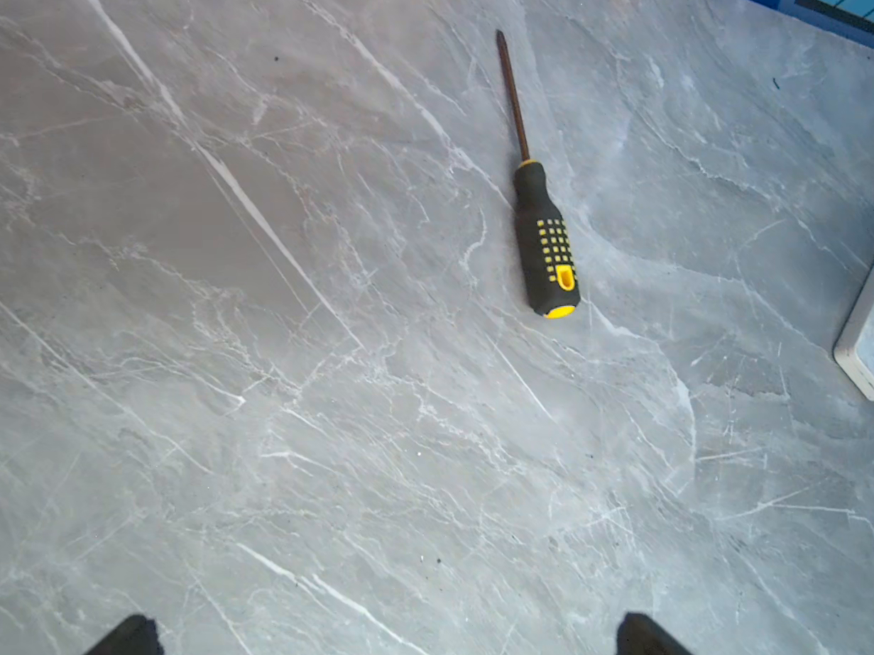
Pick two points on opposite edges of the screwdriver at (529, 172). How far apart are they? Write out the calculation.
Actual span ≈ 19.7 cm
Opposite edges: (501, 31), (558, 317)
Span in pixels = √((558 - 501)² + (317 - 31)²) = 292 px
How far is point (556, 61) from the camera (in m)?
0.343
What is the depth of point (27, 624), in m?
0.207
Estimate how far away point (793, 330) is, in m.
0.374
